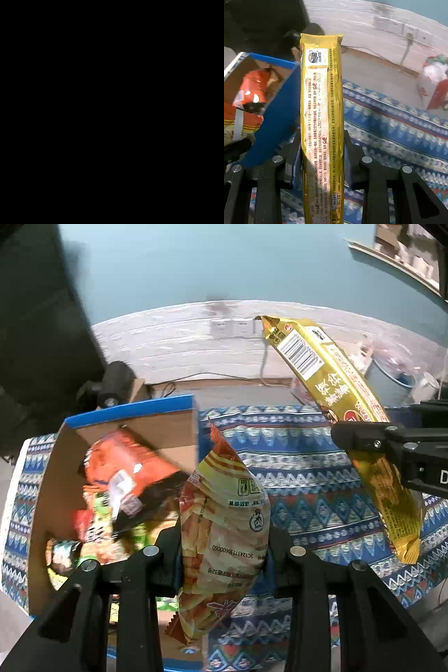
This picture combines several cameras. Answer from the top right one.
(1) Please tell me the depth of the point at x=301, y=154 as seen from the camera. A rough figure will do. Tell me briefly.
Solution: Maybe 10 cm.
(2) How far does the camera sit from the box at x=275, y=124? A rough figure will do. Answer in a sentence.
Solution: Its depth is about 26 cm.
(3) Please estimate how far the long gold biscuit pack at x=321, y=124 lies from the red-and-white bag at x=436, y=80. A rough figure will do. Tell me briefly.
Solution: Somewhere around 62 cm.
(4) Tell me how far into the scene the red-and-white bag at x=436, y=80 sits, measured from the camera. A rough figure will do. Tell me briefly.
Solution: Somewhere near 48 cm.
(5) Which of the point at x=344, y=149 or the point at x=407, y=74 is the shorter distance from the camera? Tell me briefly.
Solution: The point at x=344, y=149.
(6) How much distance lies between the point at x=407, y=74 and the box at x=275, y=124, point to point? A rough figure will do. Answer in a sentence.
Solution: That's roughly 85 cm.
